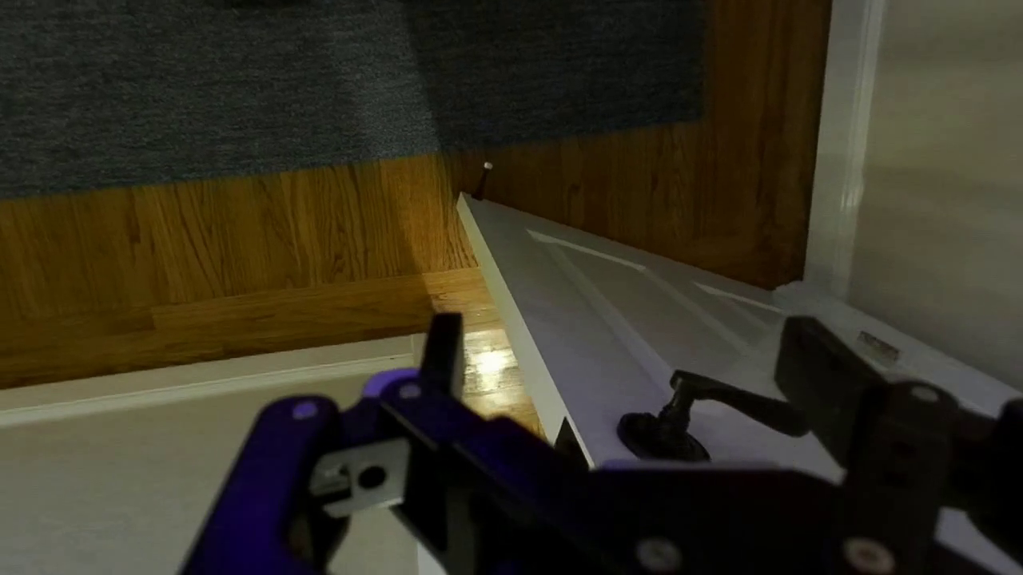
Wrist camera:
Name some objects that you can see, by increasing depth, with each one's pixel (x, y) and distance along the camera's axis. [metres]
1. black door handle: [665, 434]; 0.383 m
2. white door: [598, 328]; 0.613 m
3. white door: [121, 473]; 0.927 m
4. dark gray rug: [94, 93]; 1.065 m

